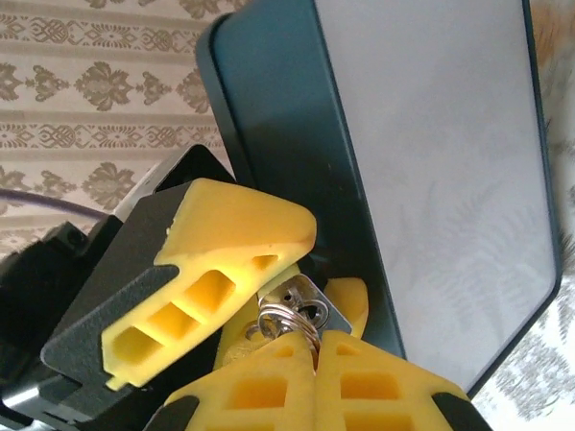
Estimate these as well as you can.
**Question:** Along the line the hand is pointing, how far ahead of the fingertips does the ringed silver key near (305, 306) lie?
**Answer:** Estimated 8 millimetres.

